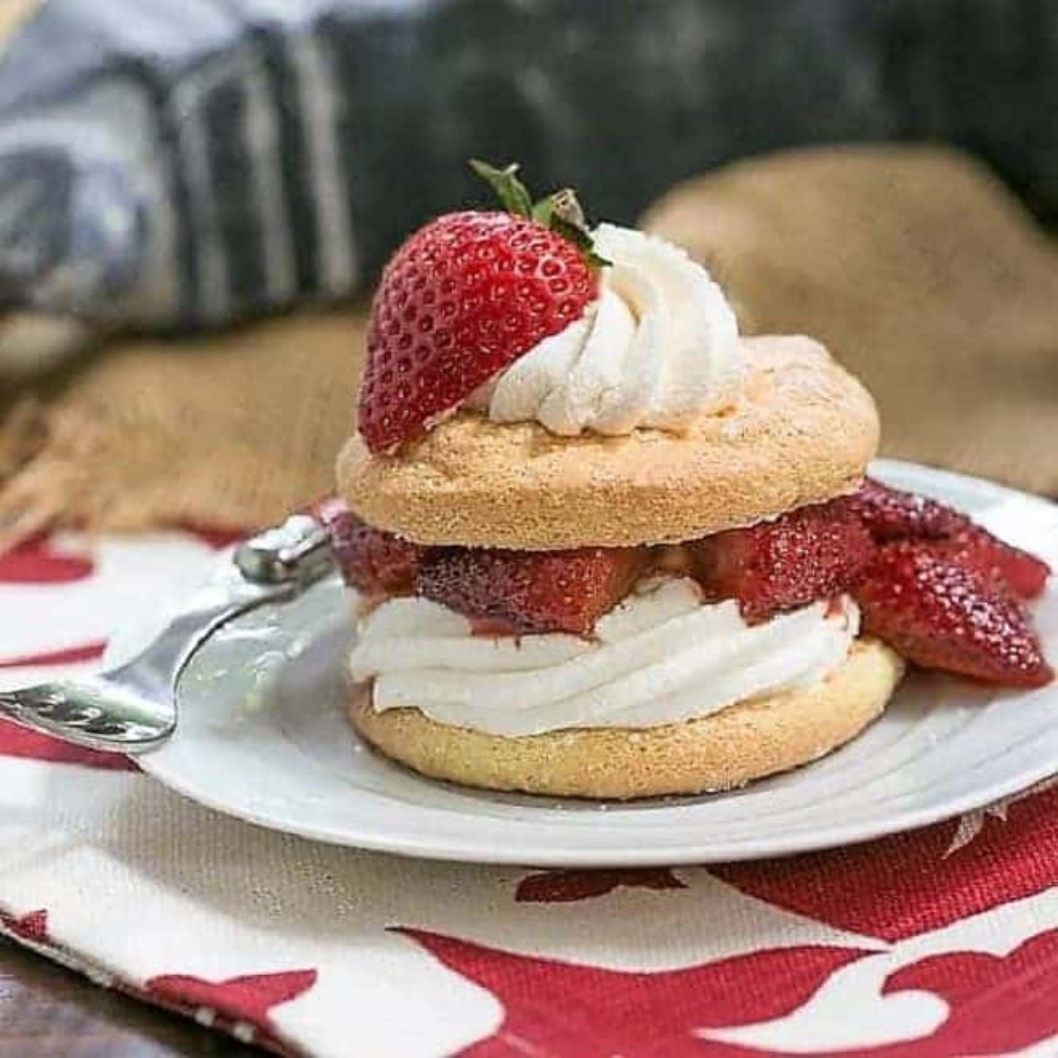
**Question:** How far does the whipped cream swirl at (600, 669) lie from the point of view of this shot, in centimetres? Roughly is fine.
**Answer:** About 49 cm

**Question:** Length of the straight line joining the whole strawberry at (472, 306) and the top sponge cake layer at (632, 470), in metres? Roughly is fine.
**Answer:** About 0.03 m

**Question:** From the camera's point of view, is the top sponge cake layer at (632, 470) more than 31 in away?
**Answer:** No

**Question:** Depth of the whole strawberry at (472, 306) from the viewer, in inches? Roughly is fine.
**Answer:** About 19 in

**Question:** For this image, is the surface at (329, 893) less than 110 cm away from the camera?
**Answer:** Yes

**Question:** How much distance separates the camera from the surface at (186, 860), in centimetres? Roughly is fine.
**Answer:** About 48 cm

